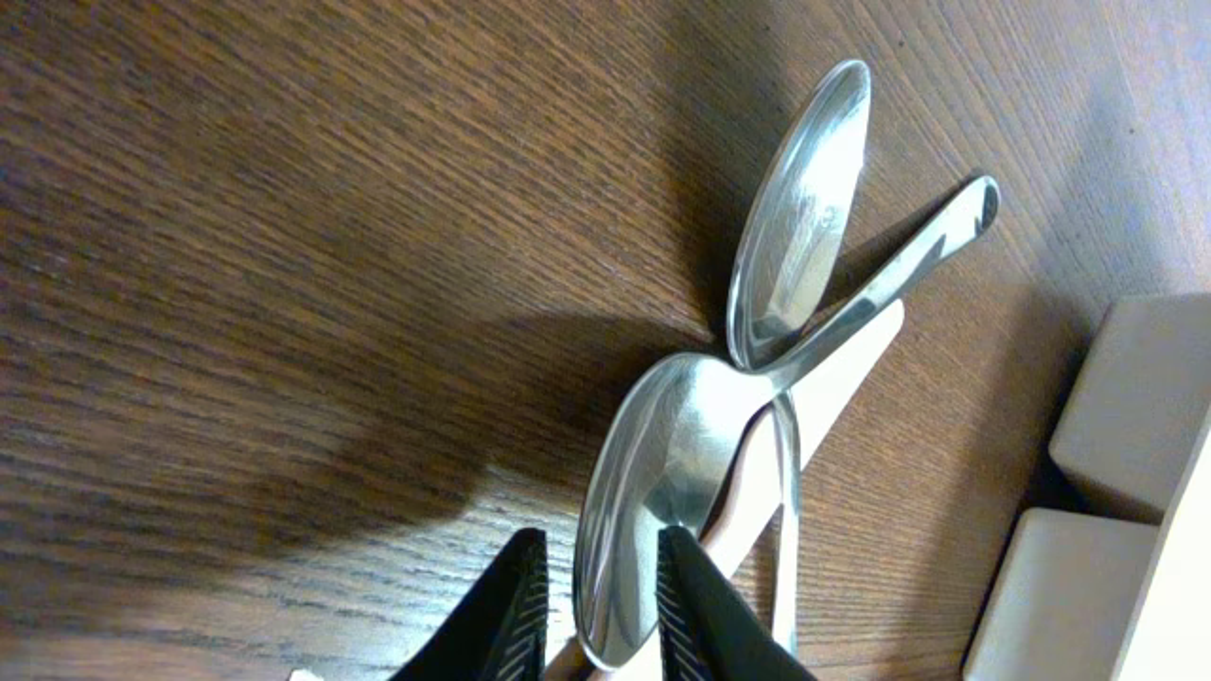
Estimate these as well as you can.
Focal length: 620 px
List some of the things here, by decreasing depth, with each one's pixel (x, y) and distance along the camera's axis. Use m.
1. white box: [1126, 432]; 0.240 m
2. white box: [1060, 608]; 0.230 m
3. white plastic utensil: [752, 496]; 0.136 m
4. silver metal spoon: [791, 239]; 0.121 m
5. silver metal spoon: [668, 451]; 0.117 m

